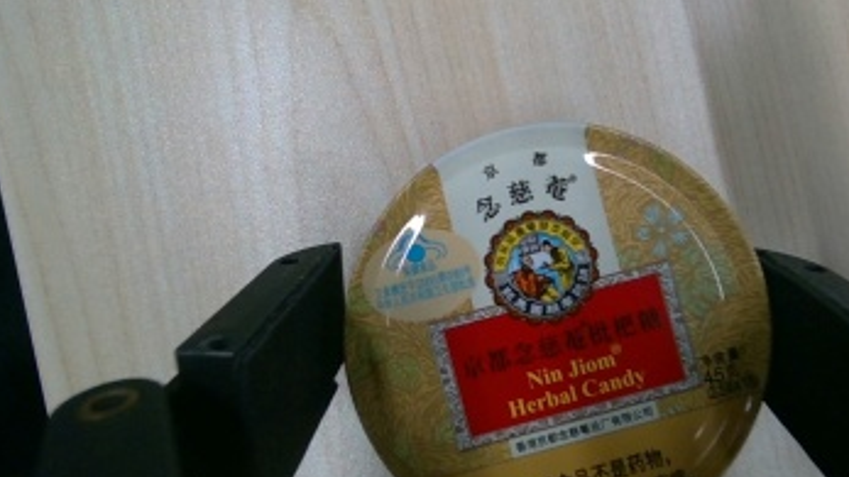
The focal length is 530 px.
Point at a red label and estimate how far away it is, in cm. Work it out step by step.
Pixel: (537, 370)
Endpoints: (459, 386), (671, 329)
Span in the image = √((671 - 459)² + (386 - 329)²) = 220 px
True span ≈ 3.6 cm
Distance = focal length · true span / span in the image = 530 · 3.6 / 220 = 8.7 cm
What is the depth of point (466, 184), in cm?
8.8
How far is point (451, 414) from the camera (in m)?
0.087
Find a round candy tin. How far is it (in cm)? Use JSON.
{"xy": [559, 326], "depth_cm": 8.7}
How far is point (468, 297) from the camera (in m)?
0.087
